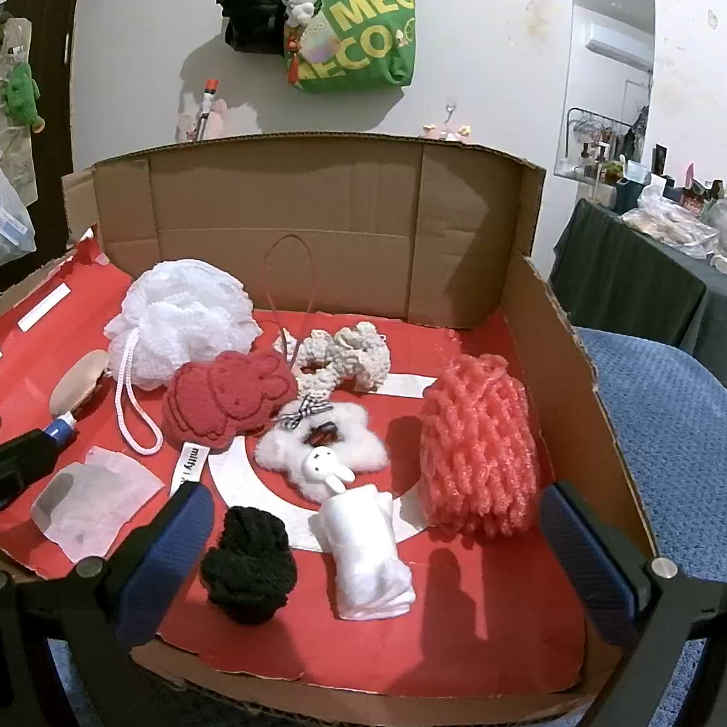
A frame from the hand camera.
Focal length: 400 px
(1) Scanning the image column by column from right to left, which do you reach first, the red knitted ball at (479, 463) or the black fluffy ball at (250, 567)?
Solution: the red knitted ball
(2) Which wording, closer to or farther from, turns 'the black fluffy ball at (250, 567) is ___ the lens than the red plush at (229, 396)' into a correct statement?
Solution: closer to
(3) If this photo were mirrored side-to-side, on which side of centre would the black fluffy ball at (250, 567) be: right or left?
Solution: right
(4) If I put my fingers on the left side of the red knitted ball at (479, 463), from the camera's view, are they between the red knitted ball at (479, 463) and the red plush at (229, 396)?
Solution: yes
